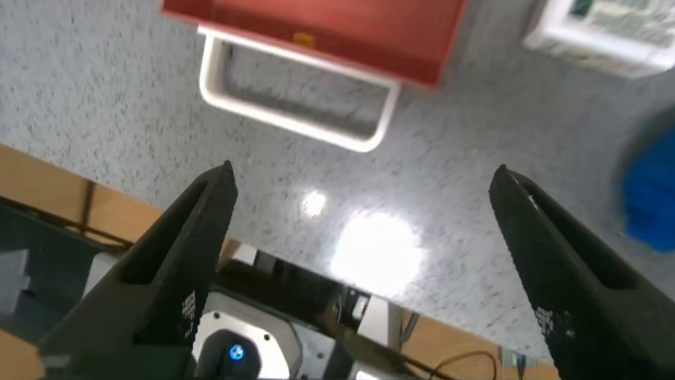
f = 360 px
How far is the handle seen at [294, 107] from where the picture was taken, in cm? 29.4 cm
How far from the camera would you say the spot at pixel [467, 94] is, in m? 0.268 m
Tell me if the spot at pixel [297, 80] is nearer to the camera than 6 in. no
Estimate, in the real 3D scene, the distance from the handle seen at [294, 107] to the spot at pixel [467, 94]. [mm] 136 mm
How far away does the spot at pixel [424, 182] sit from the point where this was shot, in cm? 28.6 cm
